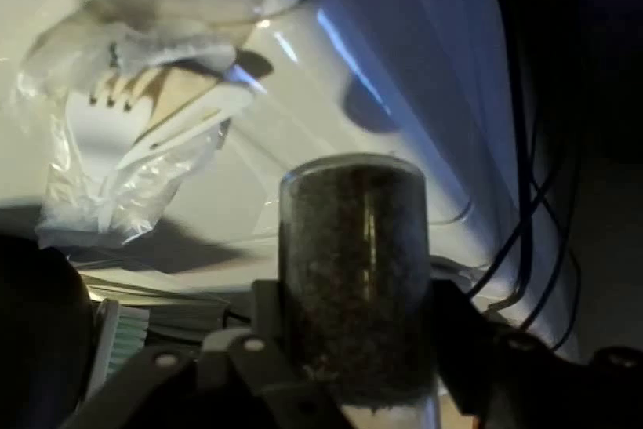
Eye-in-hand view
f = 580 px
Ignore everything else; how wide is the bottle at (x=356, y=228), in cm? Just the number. 3.9
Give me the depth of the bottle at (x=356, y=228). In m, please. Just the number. 0.145
